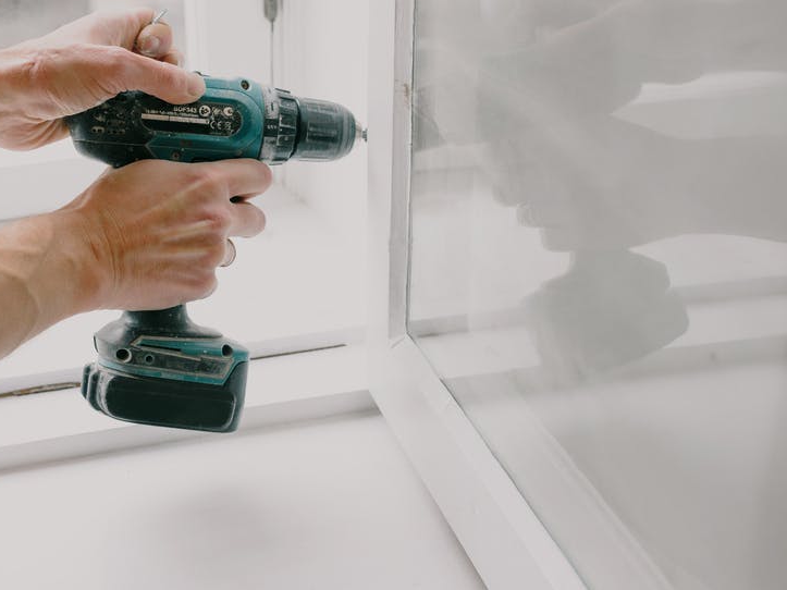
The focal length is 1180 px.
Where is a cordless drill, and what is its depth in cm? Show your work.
Pixel: (169, 339)
Edges: (147, 423), (233, 80)
Size in pixels = √((233 - 147)² + (423 - 80)²) = 354 px
Real size ≈ 23.0 cm
Depth = focal length × real size / size in pixels = 1180 × 23.0 / 354 = 76.7 cm
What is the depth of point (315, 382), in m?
0.88
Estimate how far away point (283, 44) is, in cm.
106.8
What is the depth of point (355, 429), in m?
0.85
